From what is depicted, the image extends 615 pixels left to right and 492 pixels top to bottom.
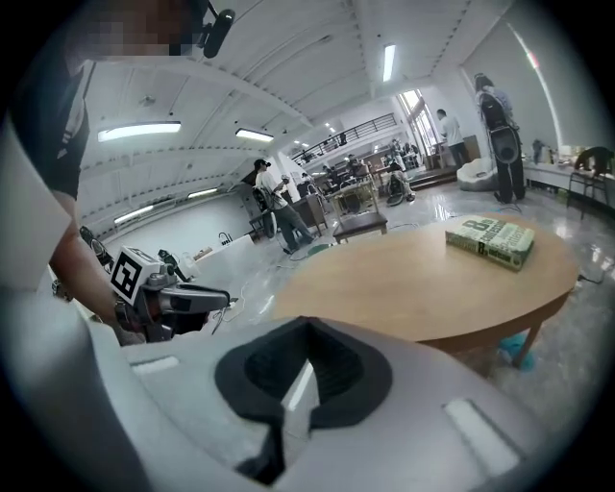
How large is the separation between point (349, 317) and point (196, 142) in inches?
157.06

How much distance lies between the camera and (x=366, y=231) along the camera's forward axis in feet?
3.153

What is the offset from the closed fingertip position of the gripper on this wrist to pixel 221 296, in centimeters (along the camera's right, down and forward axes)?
(-12.1, 2.6, 8.2)

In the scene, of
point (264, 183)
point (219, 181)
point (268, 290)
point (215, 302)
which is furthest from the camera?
point (219, 181)

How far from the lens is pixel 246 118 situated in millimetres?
2414

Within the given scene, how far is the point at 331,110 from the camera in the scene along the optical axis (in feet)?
10.489

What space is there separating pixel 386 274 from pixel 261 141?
4904 mm

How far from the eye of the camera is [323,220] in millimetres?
2888

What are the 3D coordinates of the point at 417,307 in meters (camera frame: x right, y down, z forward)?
(0.227, 0.132, 0.243)

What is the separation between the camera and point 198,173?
350.4 centimetres

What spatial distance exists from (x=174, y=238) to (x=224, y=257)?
3425mm

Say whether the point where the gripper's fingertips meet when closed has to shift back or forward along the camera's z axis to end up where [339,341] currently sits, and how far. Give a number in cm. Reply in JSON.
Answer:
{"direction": "back", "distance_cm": 3.5}

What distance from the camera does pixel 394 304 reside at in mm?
280

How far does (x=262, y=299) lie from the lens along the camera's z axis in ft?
4.671

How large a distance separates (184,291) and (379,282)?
42.4 centimetres

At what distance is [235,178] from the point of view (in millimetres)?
4781

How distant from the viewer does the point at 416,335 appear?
0.633ft

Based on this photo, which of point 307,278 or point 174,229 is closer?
point 307,278

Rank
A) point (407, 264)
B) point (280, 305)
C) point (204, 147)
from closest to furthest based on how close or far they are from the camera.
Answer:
point (407, 264), point (280, 305), point (204, 147)

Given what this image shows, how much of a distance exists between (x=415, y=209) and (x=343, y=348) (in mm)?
2681

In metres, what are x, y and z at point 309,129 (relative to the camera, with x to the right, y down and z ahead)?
(0.051, -3.365, 3.619)

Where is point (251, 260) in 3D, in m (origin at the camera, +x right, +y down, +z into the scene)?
(-1.138, 0.354, 2.772)

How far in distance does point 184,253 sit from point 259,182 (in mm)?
4106

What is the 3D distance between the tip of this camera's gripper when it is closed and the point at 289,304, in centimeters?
37.0

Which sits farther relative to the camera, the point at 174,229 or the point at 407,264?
the point at 174,229

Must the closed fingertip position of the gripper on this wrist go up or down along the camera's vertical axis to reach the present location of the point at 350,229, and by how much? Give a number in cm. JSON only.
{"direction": "up", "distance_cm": 15.5}

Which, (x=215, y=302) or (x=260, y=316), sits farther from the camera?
(x=260, y=316)
